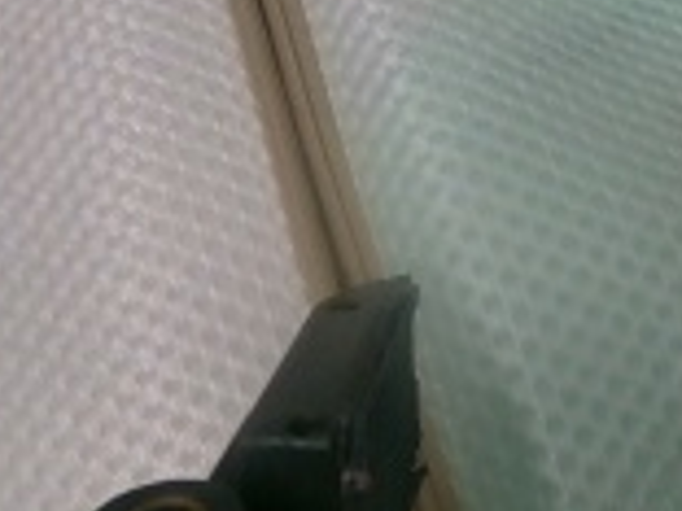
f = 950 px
Q: I want to know how far the point at (518,128) is from the camera. Use cm. Number only.
A: 16
Q: Say the depth of the zipper at (286,120). Use cm. Number only.
A: 17
Q: What depth does the camera see the point at (24,32) at in cm? Number only.
A: 18
Q: Distance between the point at (518,128) and the zipper at (286,120) please
Use cm. Number only.
A: 4
